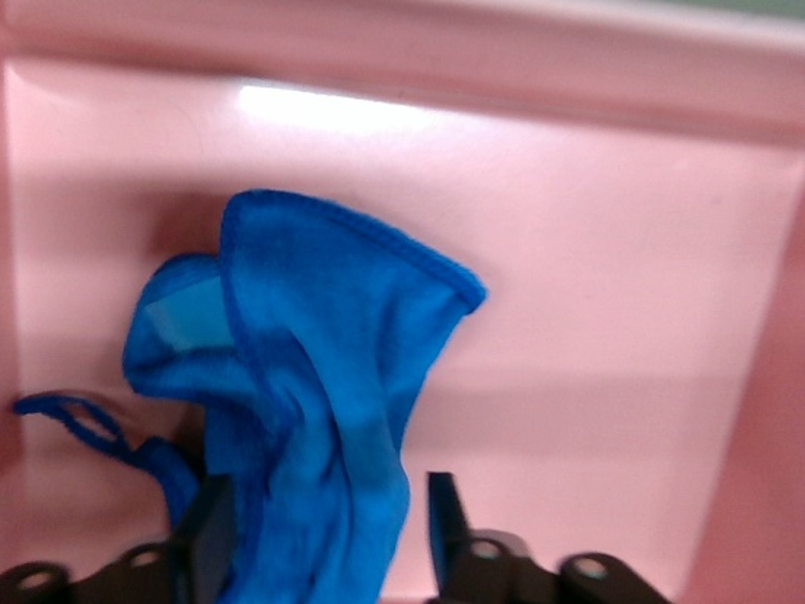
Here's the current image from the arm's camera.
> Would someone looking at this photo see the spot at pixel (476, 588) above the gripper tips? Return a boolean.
False
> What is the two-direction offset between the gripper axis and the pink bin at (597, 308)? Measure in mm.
Right by 105 millimeters, up by 46 millimeters
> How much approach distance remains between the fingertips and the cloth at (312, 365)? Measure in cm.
Roughly 2.7 centimeters
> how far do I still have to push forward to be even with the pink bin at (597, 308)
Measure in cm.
Roughly 6.9 centimeters
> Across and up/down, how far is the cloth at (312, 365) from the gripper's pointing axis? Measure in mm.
Left by 7 millimeters, up by 33 millimeters
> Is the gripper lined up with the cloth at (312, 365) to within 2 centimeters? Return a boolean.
False
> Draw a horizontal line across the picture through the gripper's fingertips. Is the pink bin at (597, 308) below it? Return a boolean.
False
